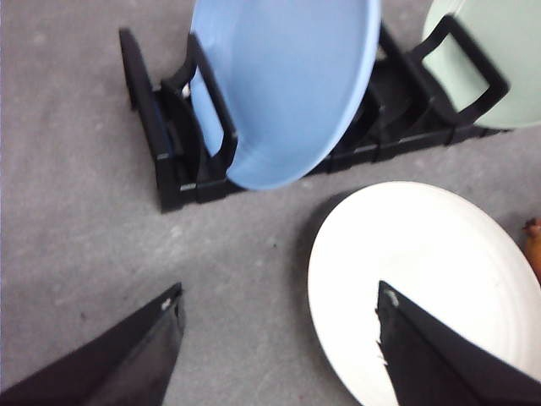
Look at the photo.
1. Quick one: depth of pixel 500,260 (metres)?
About 0.348 metres.
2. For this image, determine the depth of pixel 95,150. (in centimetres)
About 32.3 centimetres.
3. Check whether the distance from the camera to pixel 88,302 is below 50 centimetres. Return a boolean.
True
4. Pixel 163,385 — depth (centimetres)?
About 10.6 centimetres.
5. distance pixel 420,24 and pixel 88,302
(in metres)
About 0.504 metres.
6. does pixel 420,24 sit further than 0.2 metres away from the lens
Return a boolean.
True
